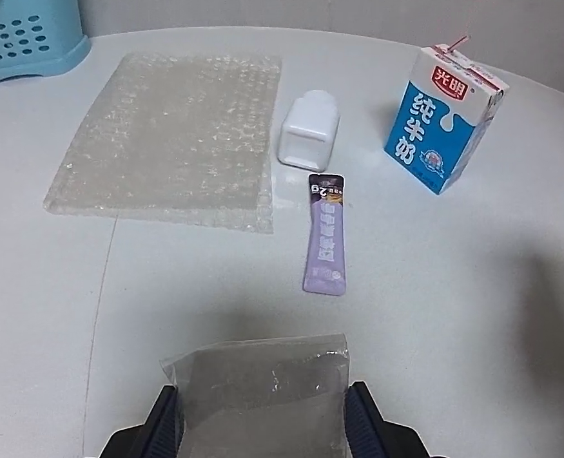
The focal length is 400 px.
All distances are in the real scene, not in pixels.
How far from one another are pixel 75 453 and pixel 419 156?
0.325m

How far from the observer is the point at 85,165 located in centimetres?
30.4

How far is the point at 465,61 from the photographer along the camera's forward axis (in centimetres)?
25.9

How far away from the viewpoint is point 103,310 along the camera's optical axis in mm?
228

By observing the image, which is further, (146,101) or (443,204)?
(146,101)

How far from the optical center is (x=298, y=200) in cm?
29.5

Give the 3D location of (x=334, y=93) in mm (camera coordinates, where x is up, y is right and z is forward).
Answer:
(140, 54, 389)

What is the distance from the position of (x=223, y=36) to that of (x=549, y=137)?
0.424m

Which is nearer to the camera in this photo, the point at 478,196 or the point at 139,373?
the point at 139,373

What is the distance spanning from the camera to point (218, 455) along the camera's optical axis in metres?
0.107

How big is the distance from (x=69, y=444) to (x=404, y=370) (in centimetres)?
20.5

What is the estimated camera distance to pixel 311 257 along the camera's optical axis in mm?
258

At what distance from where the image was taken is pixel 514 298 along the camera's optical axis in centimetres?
26.4

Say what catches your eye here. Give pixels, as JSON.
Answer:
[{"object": "flat clear plastic bag", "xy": [263, 446]}]

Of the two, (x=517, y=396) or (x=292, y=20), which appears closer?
(x=517, y=396)

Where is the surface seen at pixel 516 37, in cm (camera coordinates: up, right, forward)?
(29.7, 33.8, 45.8)

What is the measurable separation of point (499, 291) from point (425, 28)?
38.2cm

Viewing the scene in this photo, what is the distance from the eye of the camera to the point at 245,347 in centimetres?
12.0
